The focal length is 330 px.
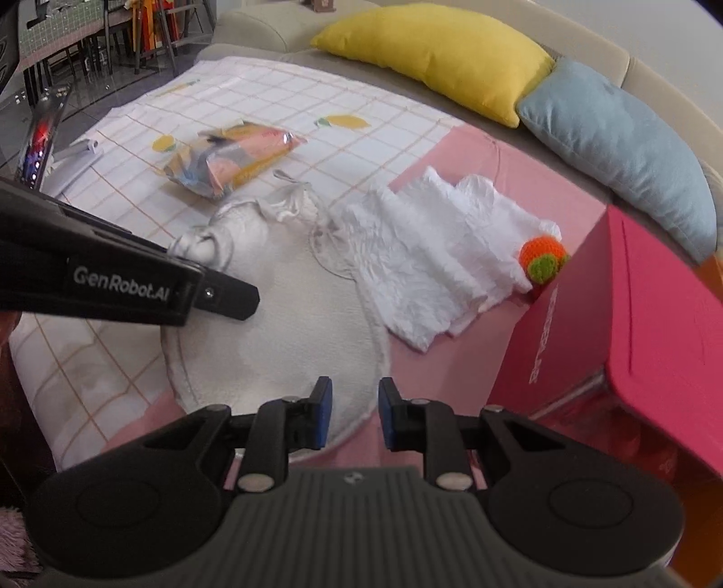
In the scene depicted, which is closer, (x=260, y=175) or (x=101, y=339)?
(x=101, y=339)

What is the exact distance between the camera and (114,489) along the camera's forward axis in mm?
45

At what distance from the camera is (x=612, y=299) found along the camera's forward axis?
10.2 centimetres

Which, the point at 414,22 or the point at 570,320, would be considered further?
the point at 414,22

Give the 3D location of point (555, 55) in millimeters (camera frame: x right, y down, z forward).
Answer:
(524, -657, 592)

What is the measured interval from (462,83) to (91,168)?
0.543 meters

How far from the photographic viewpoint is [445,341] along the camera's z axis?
22.5 cm

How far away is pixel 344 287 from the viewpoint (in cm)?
16.6

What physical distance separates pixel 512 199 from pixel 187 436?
0.369 meters

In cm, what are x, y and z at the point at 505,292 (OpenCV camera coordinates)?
(11.3, -1.0, 24.0)

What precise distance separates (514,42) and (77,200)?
0.768 metres

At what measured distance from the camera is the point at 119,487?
0.046 m

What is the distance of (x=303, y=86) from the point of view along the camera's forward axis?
1.455 ft

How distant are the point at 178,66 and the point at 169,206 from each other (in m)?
2.241

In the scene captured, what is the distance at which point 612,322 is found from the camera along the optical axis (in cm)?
9.5

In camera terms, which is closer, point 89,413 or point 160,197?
point 89,413

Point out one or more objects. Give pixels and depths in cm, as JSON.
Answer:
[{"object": "red WONDERLAB box", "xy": [633, 326], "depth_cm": 9.4}, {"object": "snack bag", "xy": [231, 156], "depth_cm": 25.7}, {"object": "crinkled white cloth", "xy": [434, 258], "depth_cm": 22.2}]

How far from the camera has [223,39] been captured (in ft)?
2.198
